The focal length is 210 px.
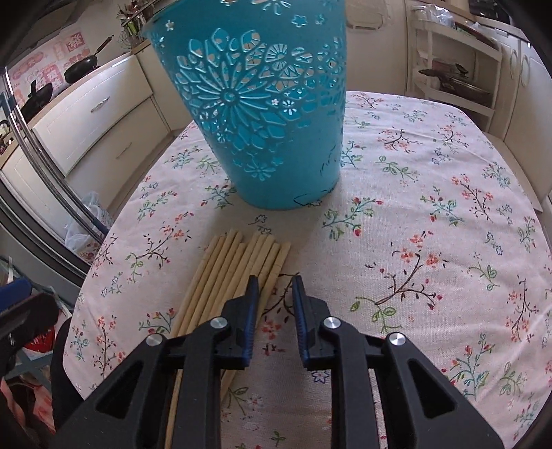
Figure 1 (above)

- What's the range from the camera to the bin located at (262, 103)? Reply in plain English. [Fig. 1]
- Estimated at 9.1 centimetres.
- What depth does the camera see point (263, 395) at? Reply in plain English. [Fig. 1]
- Somewhere near 9.2 centimetres.
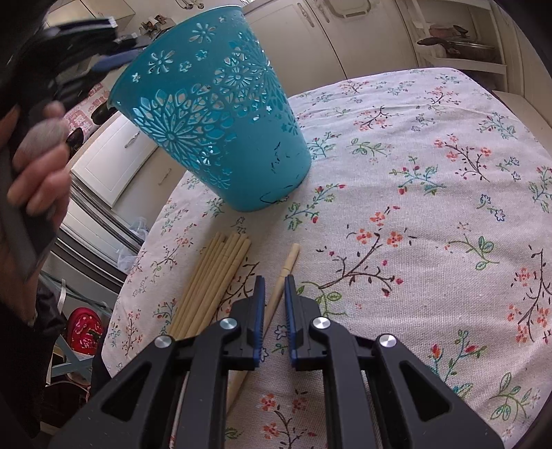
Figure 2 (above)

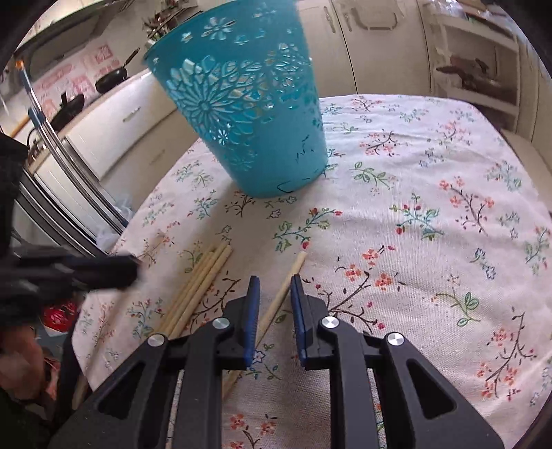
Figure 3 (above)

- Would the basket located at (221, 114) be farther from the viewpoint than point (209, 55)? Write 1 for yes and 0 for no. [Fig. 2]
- 1
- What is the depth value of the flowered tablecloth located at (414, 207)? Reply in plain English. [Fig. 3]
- Approximately 13.1 centimetres.
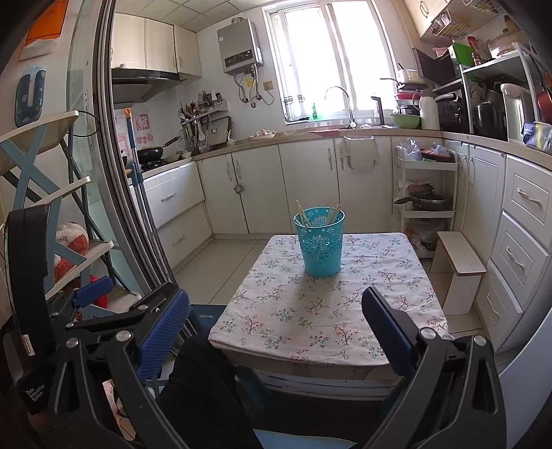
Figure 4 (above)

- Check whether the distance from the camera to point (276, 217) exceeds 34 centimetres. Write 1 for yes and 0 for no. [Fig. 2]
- 0
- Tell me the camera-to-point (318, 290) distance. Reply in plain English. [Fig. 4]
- The depth is 51.0 centimetres.
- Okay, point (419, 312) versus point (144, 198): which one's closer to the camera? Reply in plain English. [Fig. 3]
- Point (419, 312) sits closer.
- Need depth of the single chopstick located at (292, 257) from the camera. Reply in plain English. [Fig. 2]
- Somewhere near 13.8 centimetres.
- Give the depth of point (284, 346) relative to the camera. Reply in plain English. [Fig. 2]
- I'd estimate 10.7 centimetres.
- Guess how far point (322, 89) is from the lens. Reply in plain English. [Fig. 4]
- Maybe 154.6 centimetres.
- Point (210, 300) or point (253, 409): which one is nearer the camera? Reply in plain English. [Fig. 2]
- Going with point (253, 409).
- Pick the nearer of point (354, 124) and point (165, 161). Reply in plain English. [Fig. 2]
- Point (354, 124) is nearer.
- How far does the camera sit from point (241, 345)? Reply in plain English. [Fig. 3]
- Maybe 7.1 centimetres.
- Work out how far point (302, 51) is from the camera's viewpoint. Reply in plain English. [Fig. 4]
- Roughly 141.3 centimetres.
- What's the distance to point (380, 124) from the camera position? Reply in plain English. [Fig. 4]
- Roughly 139.6 centimetres from the viewpoint.
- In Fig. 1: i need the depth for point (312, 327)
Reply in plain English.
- 7.8 centimetres, roughly.
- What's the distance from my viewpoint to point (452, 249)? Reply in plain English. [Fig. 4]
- About 74.0 centimetres.
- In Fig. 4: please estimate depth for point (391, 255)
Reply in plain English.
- Close to 56.7 centimetres.
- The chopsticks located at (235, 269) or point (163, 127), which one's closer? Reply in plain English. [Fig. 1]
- The chopsticks located at (235, 269).
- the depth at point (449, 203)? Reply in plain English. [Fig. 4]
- Maybe 90.1 centimetres.
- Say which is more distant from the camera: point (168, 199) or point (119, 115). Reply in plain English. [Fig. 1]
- Point (119, 115) is the farther one.
